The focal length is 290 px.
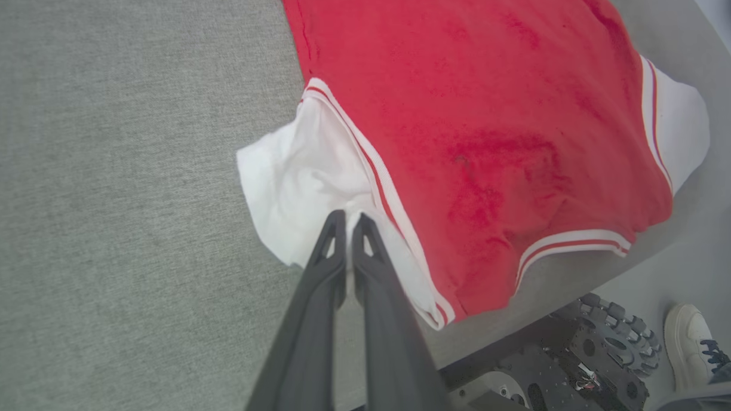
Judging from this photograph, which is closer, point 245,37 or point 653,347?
point 245,37

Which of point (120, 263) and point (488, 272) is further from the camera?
point (488, 272)

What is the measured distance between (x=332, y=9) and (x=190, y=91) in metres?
0.114

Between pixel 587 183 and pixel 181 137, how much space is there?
29.7cm

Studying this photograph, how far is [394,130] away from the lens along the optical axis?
19.6 centimetres

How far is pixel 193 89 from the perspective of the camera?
168mm

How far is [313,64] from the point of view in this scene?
7.44 inches

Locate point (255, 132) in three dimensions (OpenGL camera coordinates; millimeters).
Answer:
(-65, 43, -173)

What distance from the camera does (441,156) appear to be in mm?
200

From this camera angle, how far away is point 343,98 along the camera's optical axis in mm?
189

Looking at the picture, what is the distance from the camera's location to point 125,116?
15.6 cm

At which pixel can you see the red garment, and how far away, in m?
(461, 110), 0.212 m

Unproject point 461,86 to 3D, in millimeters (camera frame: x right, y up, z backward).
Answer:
(72, 90, -217)

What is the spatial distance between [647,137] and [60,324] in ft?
1.523

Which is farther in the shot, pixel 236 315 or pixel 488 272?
pixel 488 272

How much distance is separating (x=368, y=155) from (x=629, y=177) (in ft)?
0.812

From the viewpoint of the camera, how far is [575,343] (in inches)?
18.25

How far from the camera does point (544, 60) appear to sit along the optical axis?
0.247 meters
